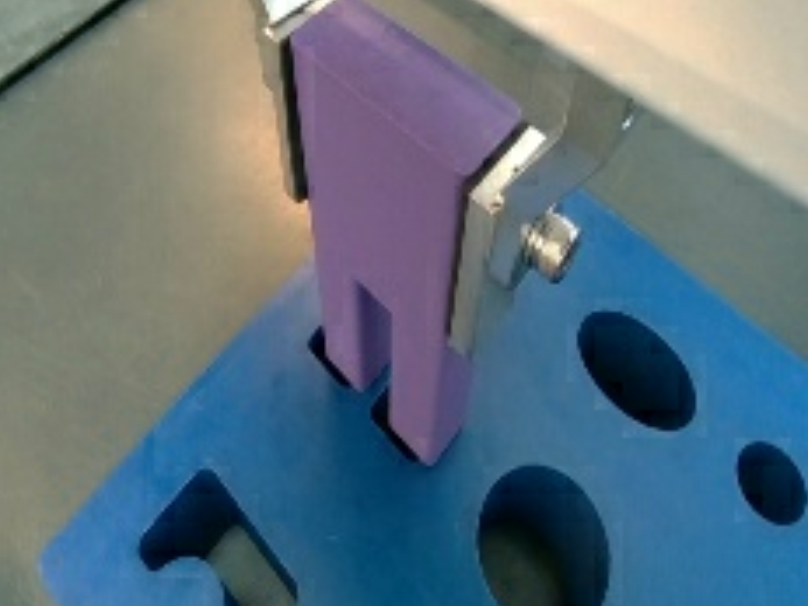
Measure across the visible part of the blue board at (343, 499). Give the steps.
Real size ≈ 24.4 cm
Edges: (92, 499), (806, 499)
Size in pixels = 806 - 92 = 714 px
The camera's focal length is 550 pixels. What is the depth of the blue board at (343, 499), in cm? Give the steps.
Depth = focal length × real size / size in pixels = 550 × 24.4 / 714 = 18.8 cm
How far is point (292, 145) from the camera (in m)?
0.140
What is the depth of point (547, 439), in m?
0.191
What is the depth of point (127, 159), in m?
0.326
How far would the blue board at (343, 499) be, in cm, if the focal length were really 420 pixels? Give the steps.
Depth = focal length × real size / size in pixels = 420 × 24.4 / 714 = 14.4 cm
